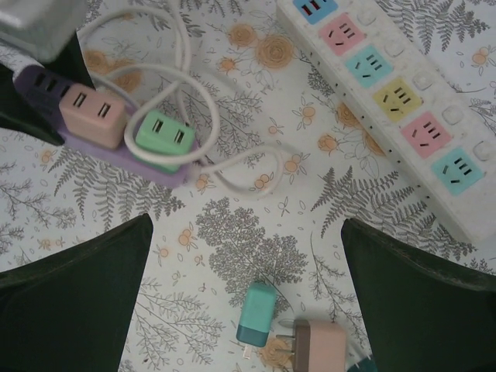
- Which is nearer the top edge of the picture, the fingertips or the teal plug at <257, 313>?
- The fingertips.
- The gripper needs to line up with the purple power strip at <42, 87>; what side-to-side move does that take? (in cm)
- 17.3 cm to the left.
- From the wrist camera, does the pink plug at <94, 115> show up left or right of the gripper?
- Left.
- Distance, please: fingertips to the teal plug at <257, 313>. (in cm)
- 14.2 cm.
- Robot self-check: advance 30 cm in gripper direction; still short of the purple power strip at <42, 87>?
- No.
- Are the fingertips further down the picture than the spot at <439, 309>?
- No.
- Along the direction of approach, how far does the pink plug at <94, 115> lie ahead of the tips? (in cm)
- 9.6 cm.
